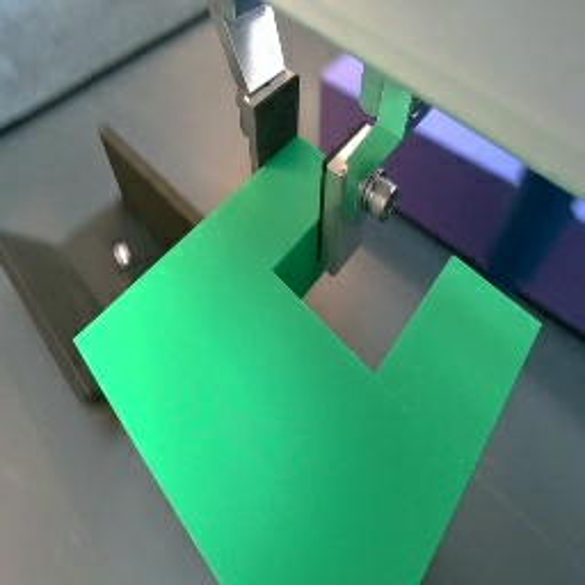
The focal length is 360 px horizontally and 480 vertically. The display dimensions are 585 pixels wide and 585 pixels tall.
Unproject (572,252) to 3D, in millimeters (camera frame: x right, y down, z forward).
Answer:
(149, -15, 183)

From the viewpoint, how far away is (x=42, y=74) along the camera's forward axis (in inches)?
13.01

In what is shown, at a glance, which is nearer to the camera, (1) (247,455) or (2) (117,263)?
(1) (247,455)

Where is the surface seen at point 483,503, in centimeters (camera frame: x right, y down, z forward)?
(9.2, 7.4, 16.4)

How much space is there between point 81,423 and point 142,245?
93 millimetres

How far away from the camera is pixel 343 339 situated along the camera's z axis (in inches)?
8.23

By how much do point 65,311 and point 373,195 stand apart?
168 mm

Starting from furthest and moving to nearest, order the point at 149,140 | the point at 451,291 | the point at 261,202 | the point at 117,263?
1. the point at 149,140
2. the point at 117,263
3. the point at 261,202
4. the point at 451,291

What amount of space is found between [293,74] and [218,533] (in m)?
0.120

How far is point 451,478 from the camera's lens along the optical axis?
90mm

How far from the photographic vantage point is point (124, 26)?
1.210 feet

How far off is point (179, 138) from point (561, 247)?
279mm

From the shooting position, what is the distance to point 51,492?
0.173 metres

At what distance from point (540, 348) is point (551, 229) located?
0.267 feet

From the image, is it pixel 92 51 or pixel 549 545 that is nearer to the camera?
pixel 549 545

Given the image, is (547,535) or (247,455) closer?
(247,455)

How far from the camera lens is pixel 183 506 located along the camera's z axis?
0.293ft

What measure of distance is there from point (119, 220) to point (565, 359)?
0.288m

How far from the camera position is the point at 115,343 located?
11.0 cm

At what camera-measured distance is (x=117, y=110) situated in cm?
33.2

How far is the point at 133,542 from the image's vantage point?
16.2cm

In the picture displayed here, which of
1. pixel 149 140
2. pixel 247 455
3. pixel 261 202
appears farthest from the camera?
pixel 149 140

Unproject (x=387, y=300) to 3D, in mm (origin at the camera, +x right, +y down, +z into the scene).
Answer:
(63, 4, 220)
